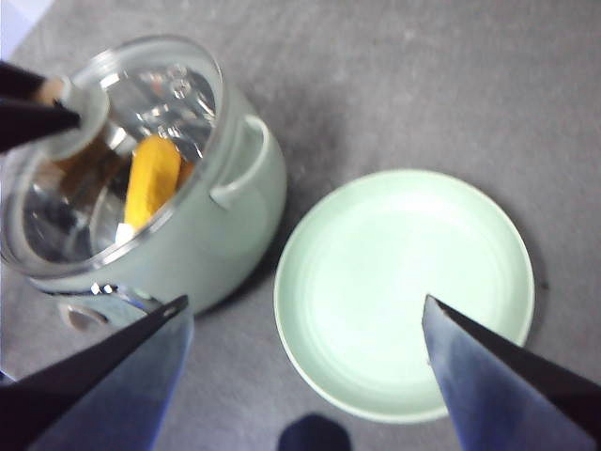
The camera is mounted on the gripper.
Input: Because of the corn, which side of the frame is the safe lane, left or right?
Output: right
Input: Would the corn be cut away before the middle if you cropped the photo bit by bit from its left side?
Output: yes
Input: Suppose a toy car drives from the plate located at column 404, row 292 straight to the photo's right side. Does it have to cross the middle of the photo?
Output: no
